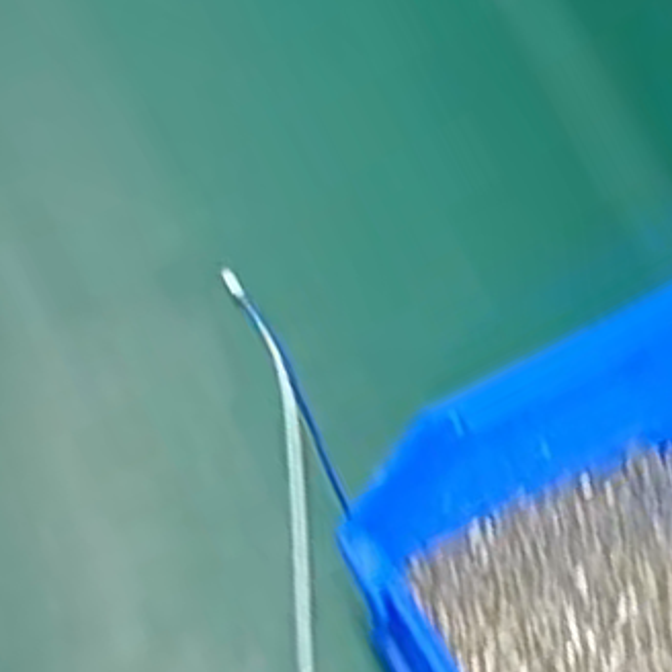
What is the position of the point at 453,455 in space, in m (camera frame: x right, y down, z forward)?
(0.027, 0.027, 0.311)

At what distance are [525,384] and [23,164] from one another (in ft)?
2.632

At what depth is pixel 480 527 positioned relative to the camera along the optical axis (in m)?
0.342

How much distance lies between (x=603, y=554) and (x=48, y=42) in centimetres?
78.0

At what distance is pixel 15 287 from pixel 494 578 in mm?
800

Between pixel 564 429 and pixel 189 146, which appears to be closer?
pixel 564 429

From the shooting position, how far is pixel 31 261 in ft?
3.553

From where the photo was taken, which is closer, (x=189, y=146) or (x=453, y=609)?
(x=453, y=609)

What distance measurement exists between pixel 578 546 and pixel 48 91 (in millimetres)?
770

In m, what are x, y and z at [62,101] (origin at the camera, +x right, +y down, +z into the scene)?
(-0.201, -0.173, 1.024)

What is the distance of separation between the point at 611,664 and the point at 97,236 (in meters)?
0.779

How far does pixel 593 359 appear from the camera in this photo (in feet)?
1.022

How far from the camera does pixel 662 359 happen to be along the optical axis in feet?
1.049

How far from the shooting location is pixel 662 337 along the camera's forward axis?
1.038ft

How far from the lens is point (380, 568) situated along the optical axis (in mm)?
324

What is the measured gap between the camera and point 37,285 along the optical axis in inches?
41.37

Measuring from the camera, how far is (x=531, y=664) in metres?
0.326

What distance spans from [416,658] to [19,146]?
0.784 meters

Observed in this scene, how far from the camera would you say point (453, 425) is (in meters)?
0.304

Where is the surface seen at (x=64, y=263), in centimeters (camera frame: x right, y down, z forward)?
(-20.7, -5.6, 107.0)
